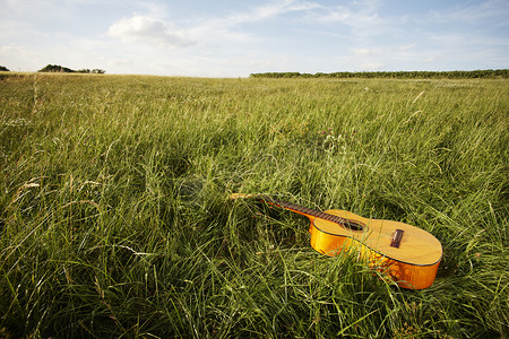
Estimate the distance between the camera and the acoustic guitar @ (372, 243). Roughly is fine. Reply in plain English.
The acoustic guitar @ (372, 243) lies at roughly 1160 mm from the camera.
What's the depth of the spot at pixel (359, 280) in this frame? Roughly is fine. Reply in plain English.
Measured from the camera, the spot at pixel (359, 280) is 1003 mm away.
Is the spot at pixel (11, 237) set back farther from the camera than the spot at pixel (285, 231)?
No
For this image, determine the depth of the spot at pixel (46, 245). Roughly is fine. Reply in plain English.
From where the picture was taken, the spot at pixel (46, 245) is about 951 mm away.
